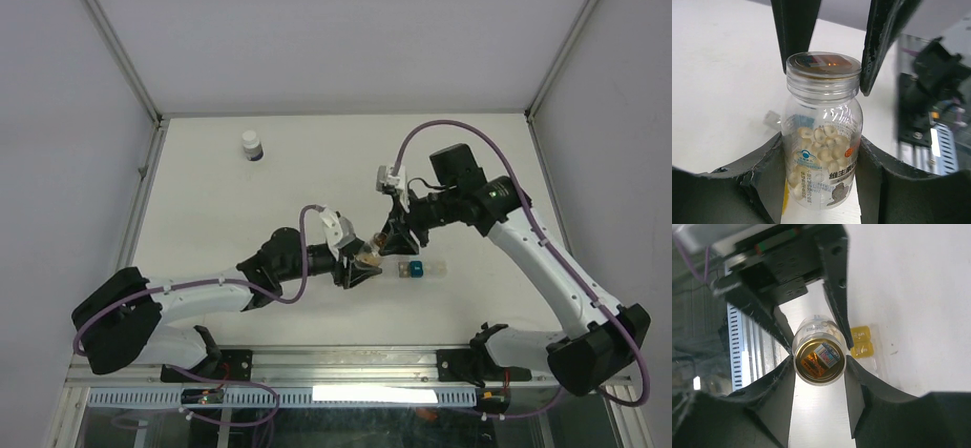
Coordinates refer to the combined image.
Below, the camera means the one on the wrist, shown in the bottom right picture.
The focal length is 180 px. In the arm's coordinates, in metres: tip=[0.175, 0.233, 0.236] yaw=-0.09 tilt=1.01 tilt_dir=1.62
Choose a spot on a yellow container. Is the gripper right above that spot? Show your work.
Yellow container: at (861, 344)
Where the gripper would land: (820, 358)
Gap right in the image ~ 0.032 m
Gap up in the image ~ 0.025 m
Image right, in the arm's axes = (cos(yaw), sin(yaw)) = (cos(-0.09), sin(-0.09)) = (0.996, -0.090)
Image up, in the arm's axes = (-sin(yaw), cos(yaw)) = (0.090, 0.996)
Move = gap right * image right + gap up * image up = 0.032 * (0.996, -0.090) + 0.025 * (0.090, 0.996) = (0.034, 0.022) m
New position = tip + move = (0.175, 0.233) + (0.034, 0.022) = (0.209, 0.255) m
Distance to move = sqrt(0.034**2 + 0.022**2) = 0.040 m
Lined up (within 0.02 m)? 0.040 >= 0.02, so no
